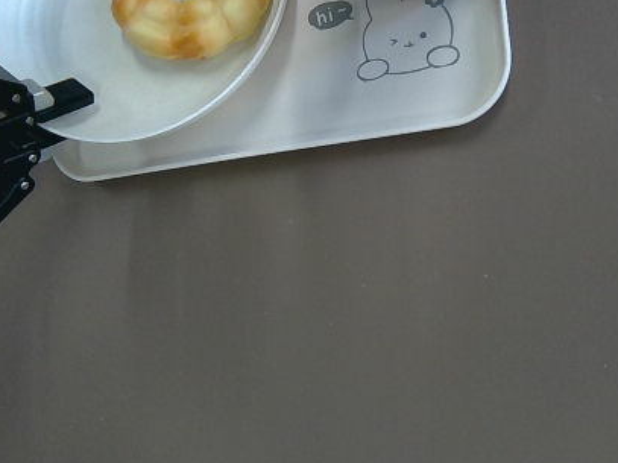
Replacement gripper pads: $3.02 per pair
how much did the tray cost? can't tell from the photo
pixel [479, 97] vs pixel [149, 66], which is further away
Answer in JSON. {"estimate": "pixel [149, 66]"}
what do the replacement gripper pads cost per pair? They cost $3.02 per pair.
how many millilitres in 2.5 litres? 2500 ml
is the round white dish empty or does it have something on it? has a baked item on it
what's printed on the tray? a winking cartoon animal and a speech bubble
